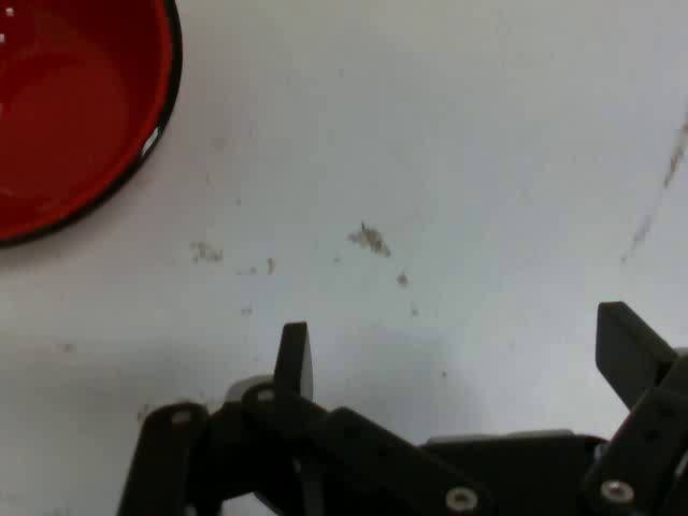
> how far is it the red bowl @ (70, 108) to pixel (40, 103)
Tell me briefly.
approx 1.3 cm
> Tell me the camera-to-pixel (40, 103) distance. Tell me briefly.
Depth: 28.5 cm.
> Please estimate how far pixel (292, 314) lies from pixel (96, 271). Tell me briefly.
It's about 8.7 cm.
